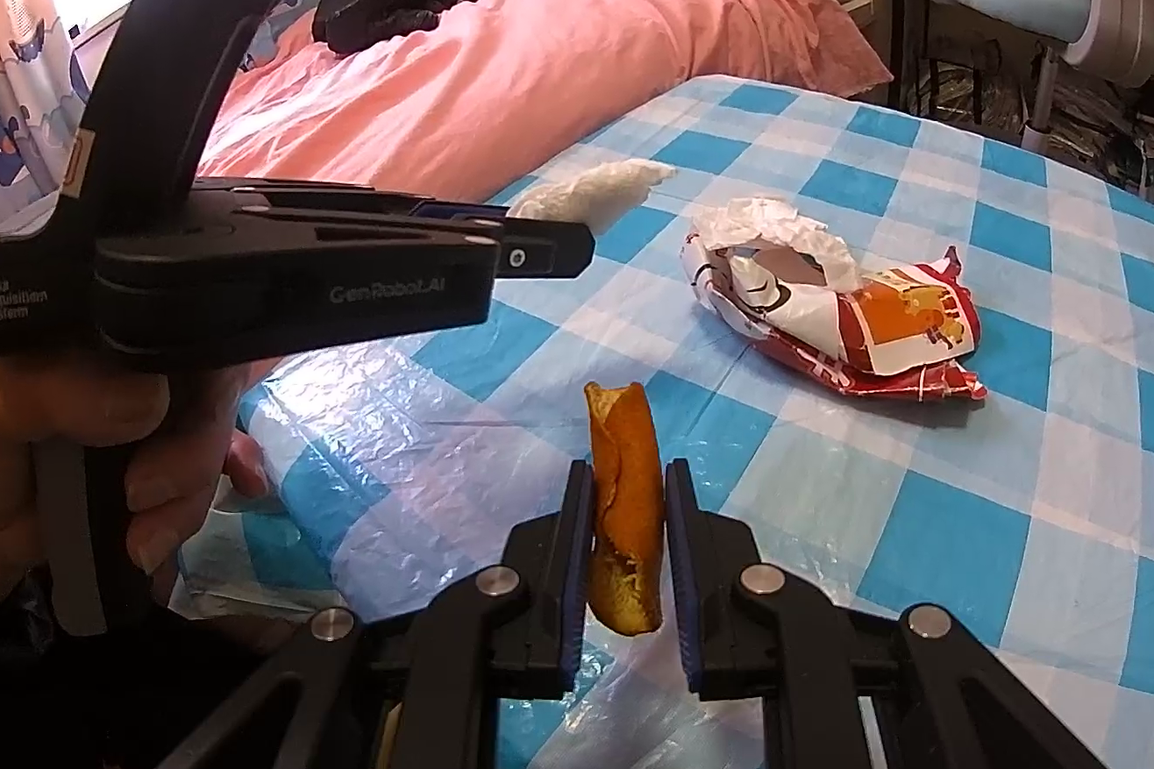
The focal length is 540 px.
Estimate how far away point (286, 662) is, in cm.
5.2
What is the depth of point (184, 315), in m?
0.063
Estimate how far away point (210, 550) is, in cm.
25.1
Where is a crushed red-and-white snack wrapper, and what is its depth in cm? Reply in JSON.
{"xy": [787, 286], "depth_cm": 21.4}
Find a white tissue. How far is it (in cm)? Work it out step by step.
Pixel: (608, 191)
Opposite edges: (585, 171), (604, 231)
Apparent span = sqrt((604 - 585)**2 + (231 - 171)**2) = 63 px
True span ~ 2.1 cm
Distance from the camera = focal length * true span / apparent span = 540 * 2.1 / 63 = 18.0 cm
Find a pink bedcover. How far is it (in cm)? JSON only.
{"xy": [461, 108], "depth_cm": 38.4}
